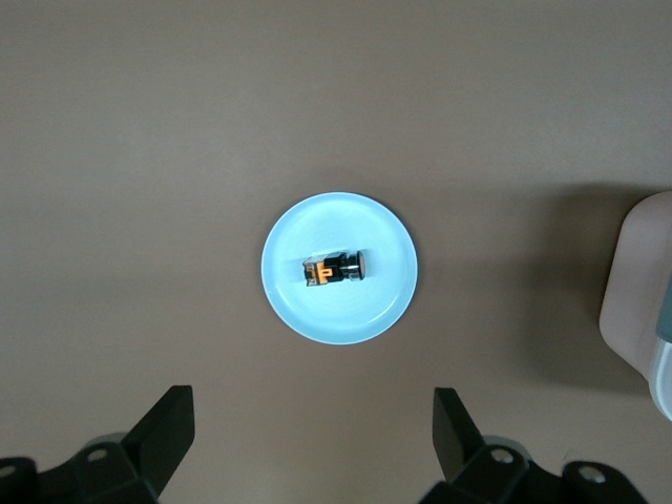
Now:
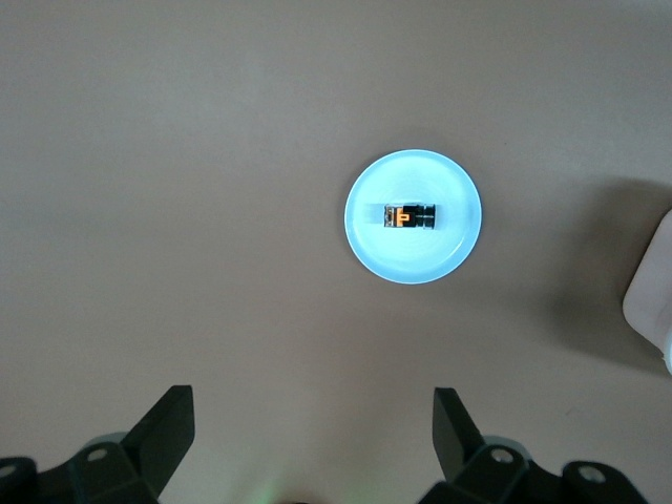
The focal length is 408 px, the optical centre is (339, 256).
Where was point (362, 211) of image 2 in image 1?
[283, 270]
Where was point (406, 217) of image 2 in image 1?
[329, 272]
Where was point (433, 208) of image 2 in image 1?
[357, 256]
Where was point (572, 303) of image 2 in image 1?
[543, 333]
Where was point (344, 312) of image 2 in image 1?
[288, 384]
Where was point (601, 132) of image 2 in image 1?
[533, 137]
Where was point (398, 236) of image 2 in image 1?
[326, 293]
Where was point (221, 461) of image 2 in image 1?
out of view
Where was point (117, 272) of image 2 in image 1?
[27, 380]
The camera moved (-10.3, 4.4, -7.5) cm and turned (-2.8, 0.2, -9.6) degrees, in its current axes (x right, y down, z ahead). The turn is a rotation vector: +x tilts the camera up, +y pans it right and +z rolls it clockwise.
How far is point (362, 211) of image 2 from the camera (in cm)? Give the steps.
In image 1: (283, 270)
Lens distortion: small
With the camera's turn undone = (283, 270) rotated by (2.8, -0.2, 9.6) degrees = (282, 240)
Shift in x = 282 - 362 = -80 px
Pixels from centre = 282 - 339 = -57 px
Depth = (focal length * move right - pixels from centre * move ahead) / shift = (408 * (-10.3) - (-57) * (-7.5)) / (-80) = (-4202.4 - 427.5) / (-80) = -4629.9 / (-80) = 57.9 cm
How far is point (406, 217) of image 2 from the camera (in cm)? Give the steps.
In image 1: (329, 272)
Lens distortion: small
With the camera's turn undone = (329, 272) rotated by (2.8, -0.2, 9.6) degrees = (327, 250)
Shift in x = 327 - 406 = -79 px
Pixels from centre = 327 - 339 = -12 px
Depth = (focal length * move right - pixels from centre * move ahead) / shift = (408 * (-10.3) - (-12) * (-7.5)) / (-79) = (-4202.4 - 90) / (-79) = -4292.4 / (-79) = 54.3 cm
